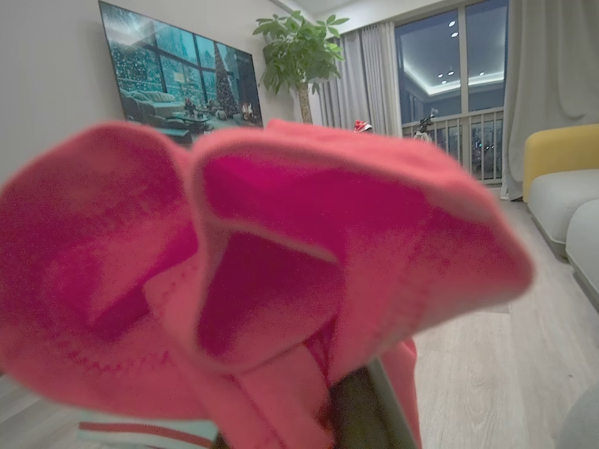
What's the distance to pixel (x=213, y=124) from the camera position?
2.20m.
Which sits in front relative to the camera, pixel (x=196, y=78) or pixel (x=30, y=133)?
Pixel (x=30, y=133).
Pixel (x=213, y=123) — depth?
2.20m.
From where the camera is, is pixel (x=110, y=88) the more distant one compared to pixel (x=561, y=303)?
Yes.
